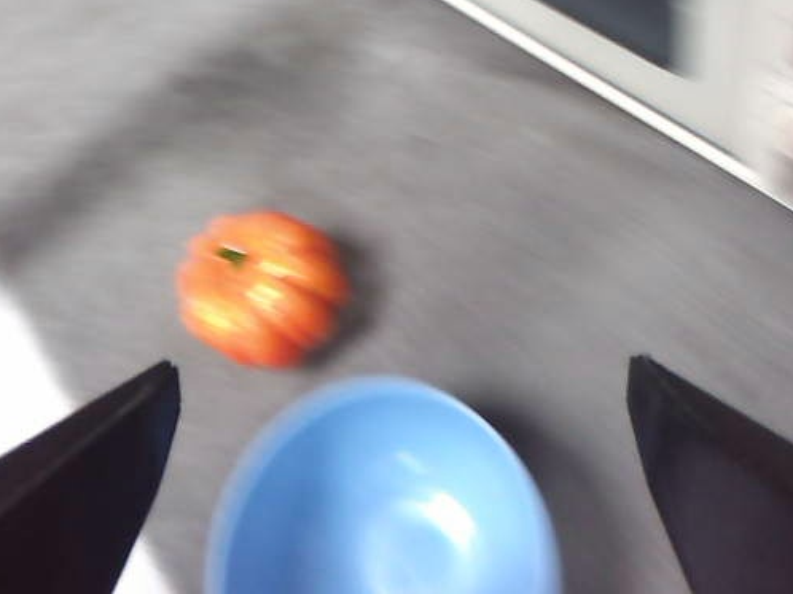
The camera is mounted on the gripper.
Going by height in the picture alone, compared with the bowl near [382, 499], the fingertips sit higher.
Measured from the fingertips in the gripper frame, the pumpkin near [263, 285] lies 7.1 centimeters left, 9.6 centimeters down and 22.1 centimeters forward.
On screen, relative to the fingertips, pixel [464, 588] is lower.
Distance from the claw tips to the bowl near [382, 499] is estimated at 24.0 centimeters.
